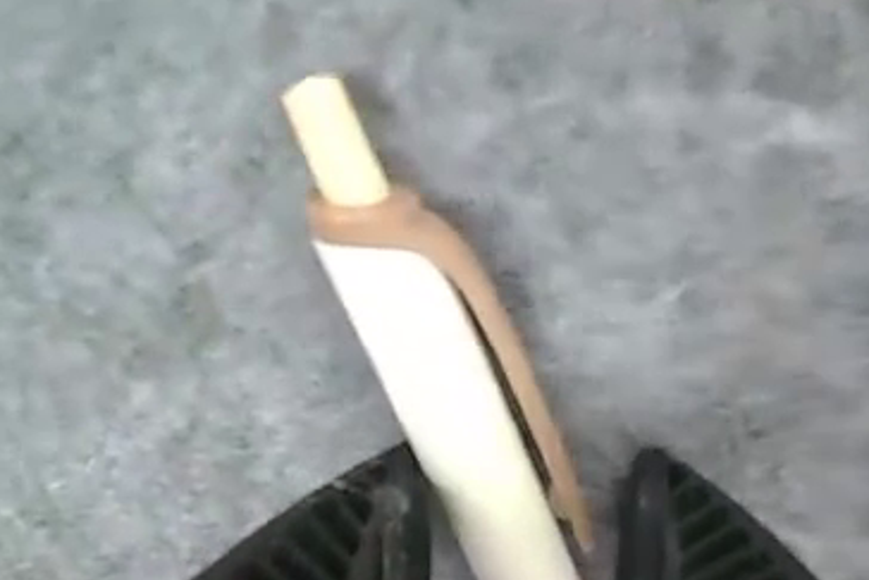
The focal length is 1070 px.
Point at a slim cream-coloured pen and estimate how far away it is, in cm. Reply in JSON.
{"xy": [414, 290], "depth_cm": 10.8}
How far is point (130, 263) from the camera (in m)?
0.112
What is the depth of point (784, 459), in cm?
12.3
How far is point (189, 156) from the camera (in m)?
0.106
